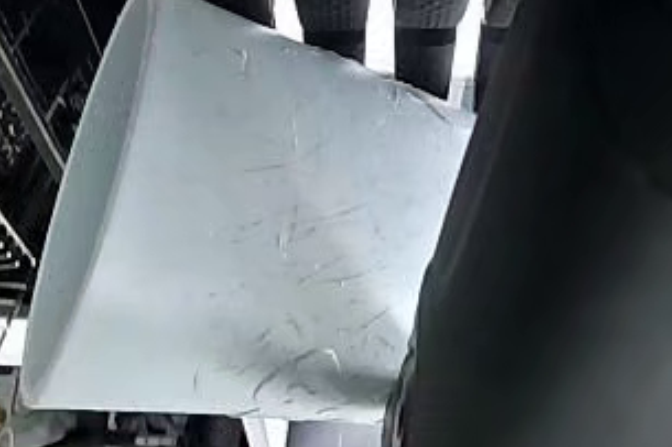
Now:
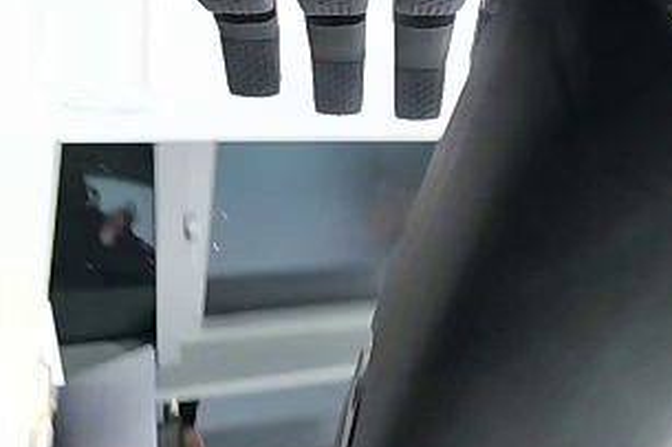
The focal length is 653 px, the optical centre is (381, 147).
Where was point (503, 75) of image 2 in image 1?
on the gripper
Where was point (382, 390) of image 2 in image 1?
on the gripper
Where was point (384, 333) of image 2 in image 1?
on the gripper
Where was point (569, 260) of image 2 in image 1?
on the gripper
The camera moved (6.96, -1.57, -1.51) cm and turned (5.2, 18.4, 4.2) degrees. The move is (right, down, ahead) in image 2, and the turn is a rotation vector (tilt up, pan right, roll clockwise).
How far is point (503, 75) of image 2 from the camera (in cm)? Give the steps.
Same point in image 1: it moves with the camera, so can't triangulate
Estimated depth ≈ 5.1 cm
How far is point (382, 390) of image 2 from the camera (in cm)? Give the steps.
Same point in image 1: it moves with the camera, so can't triangulate
Estimated depth ≈ 6.2 cm
